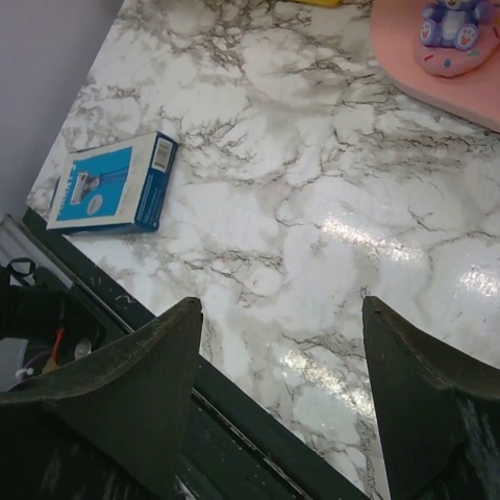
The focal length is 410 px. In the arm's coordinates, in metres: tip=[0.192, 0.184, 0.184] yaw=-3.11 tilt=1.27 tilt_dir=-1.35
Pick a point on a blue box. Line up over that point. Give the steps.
Blue box: pixel (115, 182)
Where the gripper would land: (416, 350)
Gap right in the image ≈ -0.333 m
Gap up in the image ≈ 0.219 m
Image right, in the arm's axes = (cos(yaw), sin(yaw)) = (cos(-3.11), sin(-3.11)) = (-1.000, -0.032)
Image up, in the arm's axes = (-sin(yaw), cos(yaw)) = (0.032, -1.000)
Move = gap right * image right + gap up * image up = -0.333 * (-1.000, -0.032) + 0.219 * (0.032, -1.000) = (0.340, -0.208) m
Target = tip + move = (0.192, 0.184) + (0.340, -0.208) = (0.532, -0.024) m
Length of the move = sqrt(0.340^2 + (-0.208)^2) = 0.399 m
Already lined up (within 0.02 m)? 0.399 >= 0.02, so no
